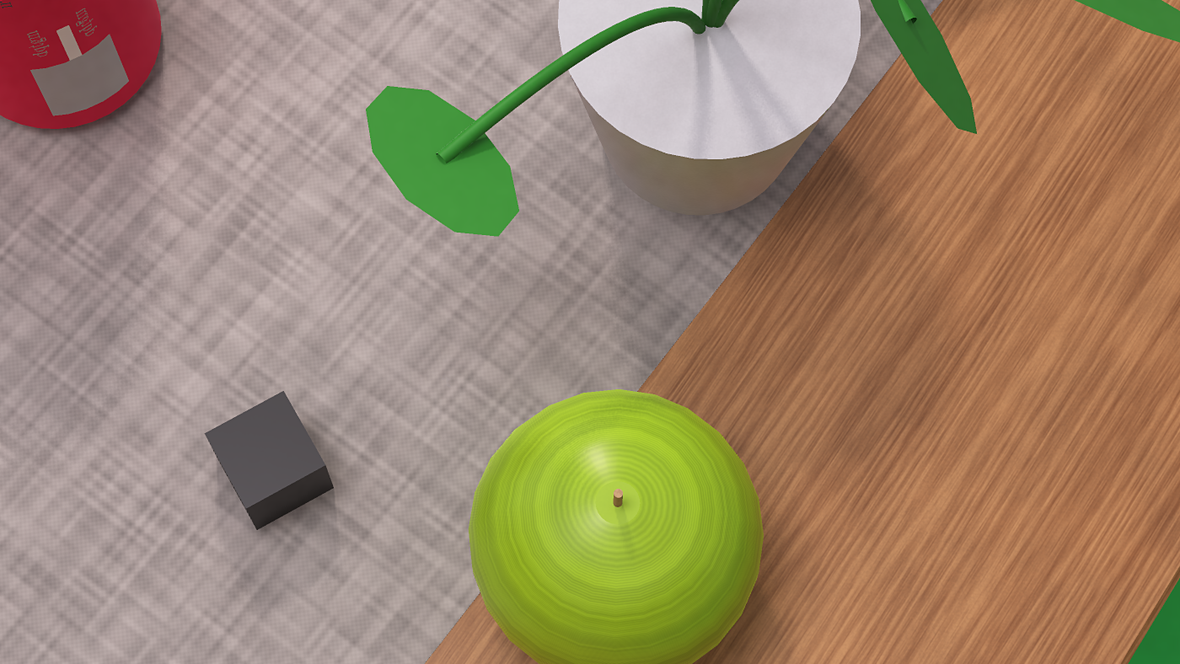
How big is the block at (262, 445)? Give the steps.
Actual size: about 3.4 cm
Edge pixels: (244, 412), (296, 507)
Apparent size = sqrt((296 - 244)^2 + (507 - 412)^2) = 108 px
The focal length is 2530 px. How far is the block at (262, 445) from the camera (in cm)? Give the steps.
Depth = focal length * actual size / apparent size = 2530 * 3.4 / 108 = 79.6 cm
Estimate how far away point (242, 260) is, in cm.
78.8
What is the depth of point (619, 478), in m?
0.687
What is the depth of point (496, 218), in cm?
63.6
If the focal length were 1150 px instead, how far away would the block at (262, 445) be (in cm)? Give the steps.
Depth = focal length * actual size / apparent size = 1150 * 3.4 / 108 = 36.2 cm
